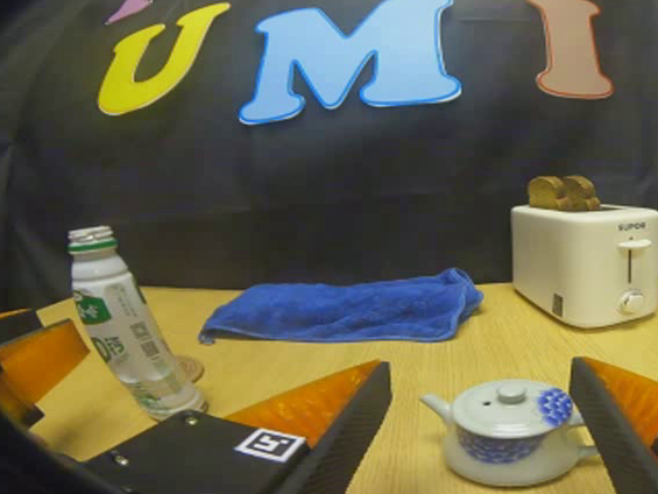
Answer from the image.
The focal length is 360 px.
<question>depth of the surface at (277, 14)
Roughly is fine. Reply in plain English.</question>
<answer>From the viewpoint of this photo, the surface at (277, 14) is 52 centimetres away.</answer>
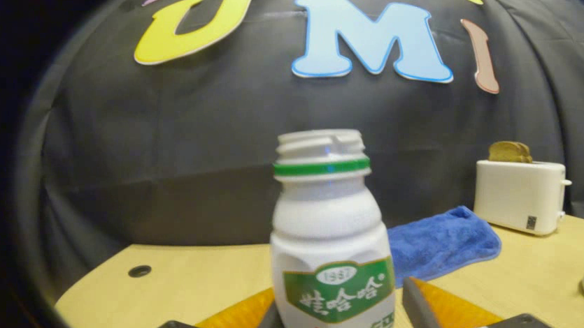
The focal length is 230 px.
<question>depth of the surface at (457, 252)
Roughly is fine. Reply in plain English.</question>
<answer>From the viewpoint of this photo, the surface at (457, 252) is 26 centimetres away.</answer>
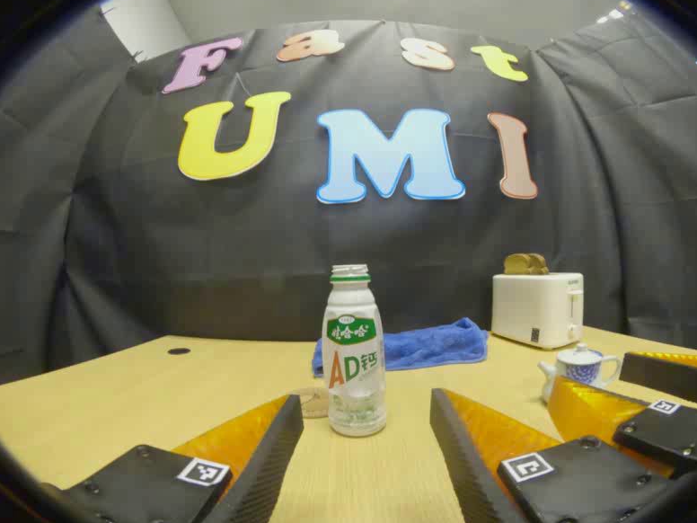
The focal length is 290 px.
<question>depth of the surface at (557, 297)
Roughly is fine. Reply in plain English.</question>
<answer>From the viewpoint of this photo, the surface at (557, 297) is 47 centimetres away.</answer>
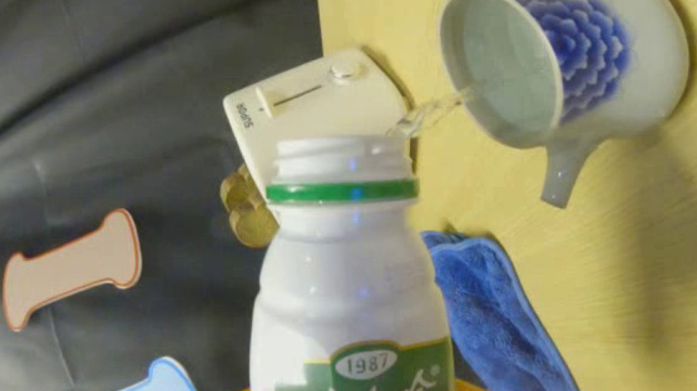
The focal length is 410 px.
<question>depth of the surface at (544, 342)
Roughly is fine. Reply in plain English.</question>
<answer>From the viewpoint of this photo, the surface at (544, 342) is 33 centimetres away.</answer>
